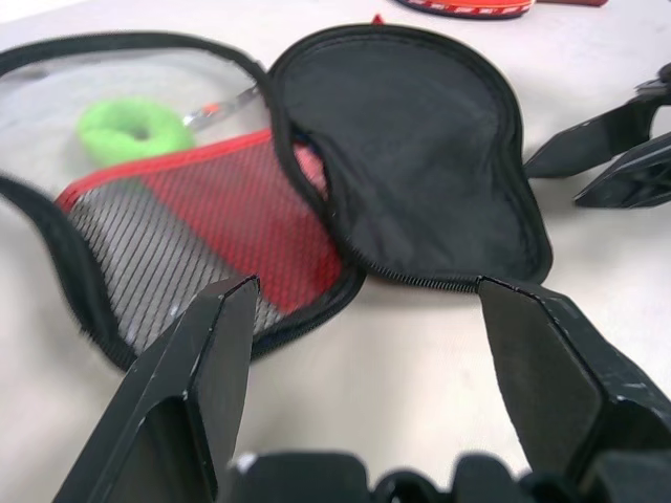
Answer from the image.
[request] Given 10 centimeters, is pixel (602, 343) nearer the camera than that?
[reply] Yep.
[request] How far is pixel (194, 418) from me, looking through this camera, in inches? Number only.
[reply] 2.4
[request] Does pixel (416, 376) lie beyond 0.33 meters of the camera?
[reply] Nope.
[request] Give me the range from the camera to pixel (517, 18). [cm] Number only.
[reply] 43.4
